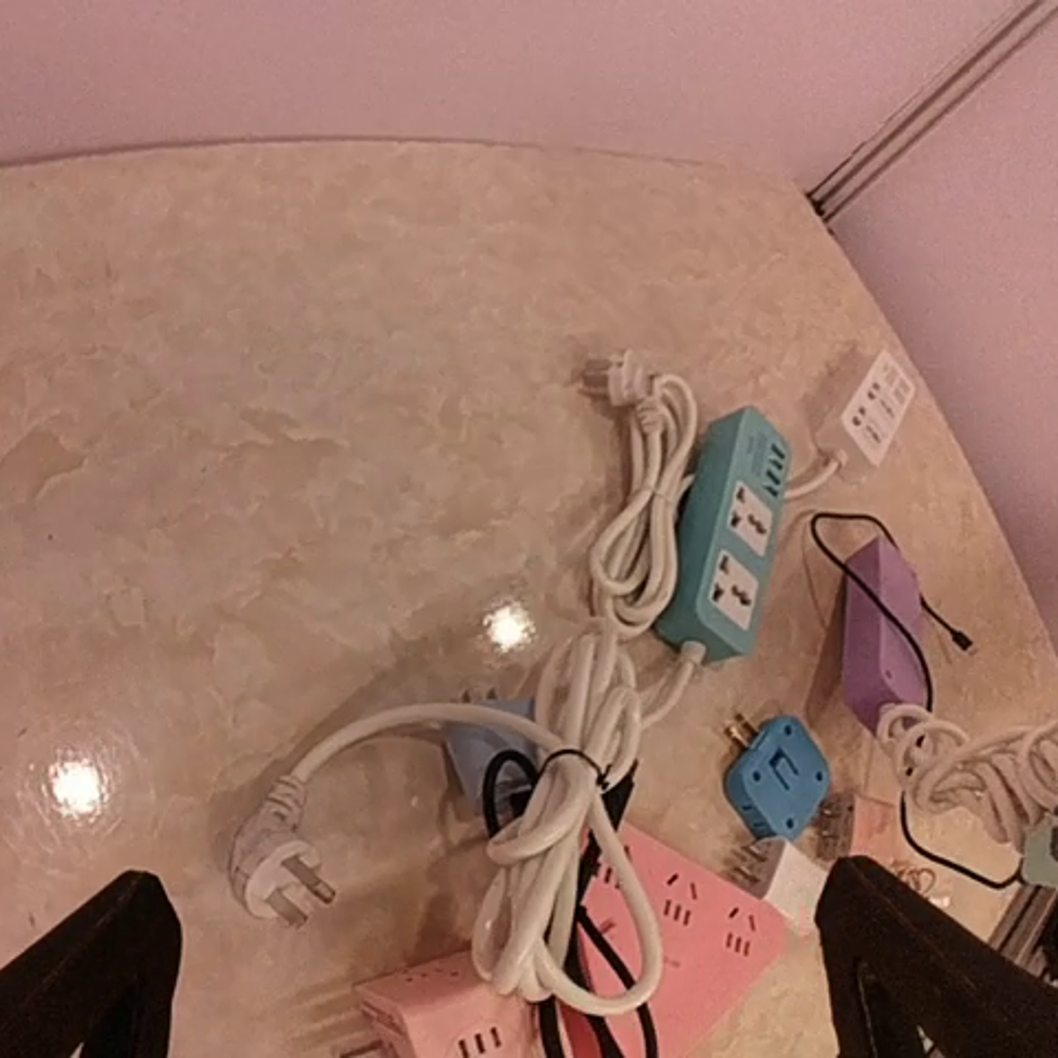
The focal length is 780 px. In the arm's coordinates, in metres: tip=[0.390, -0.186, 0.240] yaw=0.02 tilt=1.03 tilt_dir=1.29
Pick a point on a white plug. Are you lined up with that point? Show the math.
White plug: at (774, 869)
Going straight down, the gripper lands at: (248, 915)
Gap right in the picture ≈ 0.255 m
Gap up in the picture ≈ 0.016 m
Picture right, in the arm's axes = (cos(yaw), sin(yaw)) = (cos(0.02), sin(0.02)) = (1.000, 0.020)
Picture up, in the arm's axes = (-sin(yaw), cos(yaw)) = (-0.020, 1.000)
Move = gap right × picture right + gap up × picture up = 0.255 × (1.000, 0.020) + 0.016 × (-0.020, 1.000) = (0.255, 0.021) m
New position = tip + move = (0.390, -0.186) + (0.255, 0.021) = (0.645, -0.165) m
Length of the move = √(0.255² + 0.021²) = 0.256 m
Lined up (within 0.02 m)? 0.256 ≥ 0.02, so no
